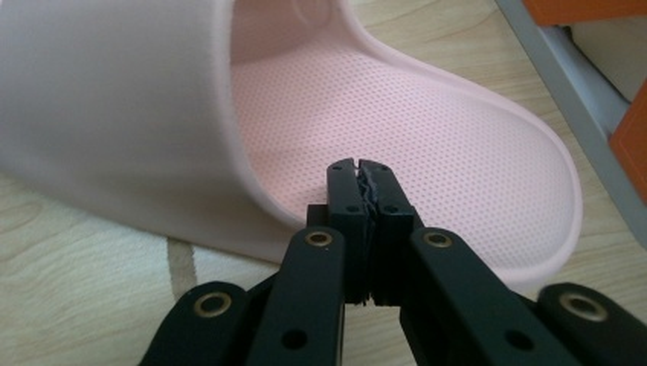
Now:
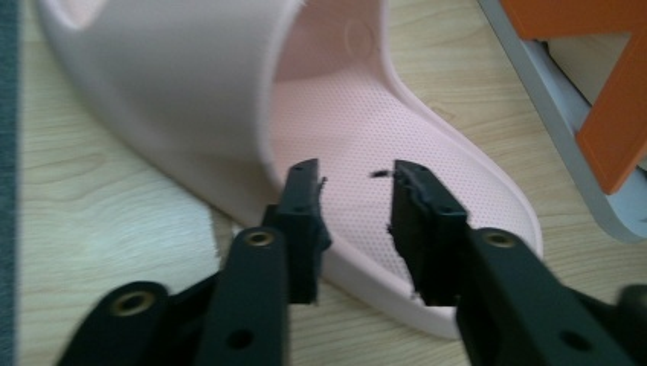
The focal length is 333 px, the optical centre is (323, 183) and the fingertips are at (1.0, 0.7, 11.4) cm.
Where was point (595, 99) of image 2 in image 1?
[635, 95]
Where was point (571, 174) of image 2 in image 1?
[604, 184]
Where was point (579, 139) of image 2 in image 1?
[613, 143]
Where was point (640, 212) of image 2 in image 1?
out of view
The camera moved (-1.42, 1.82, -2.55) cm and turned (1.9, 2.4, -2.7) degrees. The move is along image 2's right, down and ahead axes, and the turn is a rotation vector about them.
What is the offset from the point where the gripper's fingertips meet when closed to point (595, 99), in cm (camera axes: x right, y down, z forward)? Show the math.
Match in image 1: (635, 95)
Lens distortion: small
Corrected for the turn = (635, 95) rotated by (-1.9, -2.4, 2.7) degrees = (611, 123)
Shift in y = 123 - 99 = 24 px
Pixels from centre = 123 - 183 = -60 px
Depth = (focal length * move down - pixels from centre * move ahead) / shift = (333 * 1.82 - (-60) * (-2.55)) / 24 = (606.06 - 153) / 24 = 453.06 / 24 = 18.9 cm
Right of the camera ~ 15.7 cm
Down from the camera ~ -4.8 cm
From the fingertips = (right, down, depth) - fingertips = (15.7, -4.8, 18.9) - (1.0, 0.7, 11.4) = (14.7, -5.5, 7.5) cm
Would closing now pinch that exact spot? no
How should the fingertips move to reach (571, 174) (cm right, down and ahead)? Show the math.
Match in image 1: (604, 184)
Lens distortion: small
Corrected for the turn = (604, 184) rotated by (-1.9, -2.4, 2.7) degrees = (581, 207)
Shift in y = 207 - 174 = 33 px
Pixels from centre = 207 - 183 = 24 px
Depth = (focal length * move down - pixels from centre * move ahead) / shift = (333 * 1.82 - 24 * (-2.55)) / 33 = (606.06 - (-61.2)) / 33 = 667.26 / 33 = 20.2 cm
Right of the camera ~ 15.2 cm
Down from the camera ~ -0.5 cm
From the fingertips = (right, down, depth) - fingertips = (15.2, -0.5, 20.2) - (1.0, 0.7, 11.4) = (14.2, -1.2, 8.8) cm
Would closing now pinch that exact spot? no
